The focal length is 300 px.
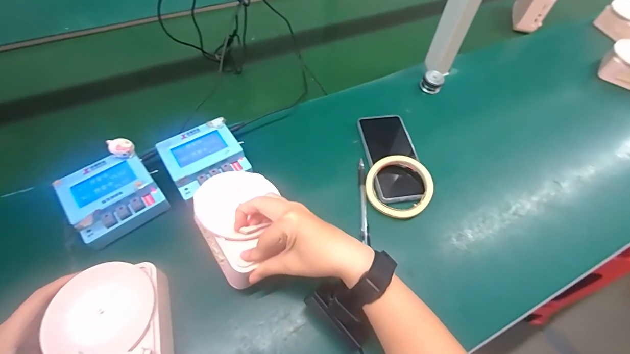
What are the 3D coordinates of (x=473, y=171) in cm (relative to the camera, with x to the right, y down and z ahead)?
(27.2, -1.0, 52.3)

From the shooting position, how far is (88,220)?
364 millimetres

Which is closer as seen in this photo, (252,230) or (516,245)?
(252,230)

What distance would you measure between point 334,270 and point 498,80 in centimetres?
55.7

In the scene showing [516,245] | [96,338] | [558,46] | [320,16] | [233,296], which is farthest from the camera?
[320,16]

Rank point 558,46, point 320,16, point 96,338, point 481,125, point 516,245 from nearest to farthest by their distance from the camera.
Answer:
1. point 96,338
2. point 516,245
3. point 481,125
4. point 558,46
5. point 320,16

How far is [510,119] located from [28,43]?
0.989m

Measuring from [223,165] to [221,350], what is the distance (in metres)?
0.230

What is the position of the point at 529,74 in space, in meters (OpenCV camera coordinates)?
(0.452, -0.215, 0.640)

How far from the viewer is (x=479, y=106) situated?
0.593 meters

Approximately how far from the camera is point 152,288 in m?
0.324

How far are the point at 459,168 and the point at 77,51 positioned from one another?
0.835m

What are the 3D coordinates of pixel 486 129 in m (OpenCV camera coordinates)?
(0.325, -0.091, 0.576)

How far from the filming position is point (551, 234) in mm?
459

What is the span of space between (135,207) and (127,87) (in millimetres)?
320

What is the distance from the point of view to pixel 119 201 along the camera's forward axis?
384 millimetres

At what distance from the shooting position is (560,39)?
714mm

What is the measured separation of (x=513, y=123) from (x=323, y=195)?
39.7 centimetres

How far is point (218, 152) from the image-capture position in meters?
0.429

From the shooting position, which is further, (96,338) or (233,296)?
(233,296)

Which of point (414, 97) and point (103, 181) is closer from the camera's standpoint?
point (103, 181)

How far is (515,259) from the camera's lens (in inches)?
16.65

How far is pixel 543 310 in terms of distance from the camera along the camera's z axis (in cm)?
98.7
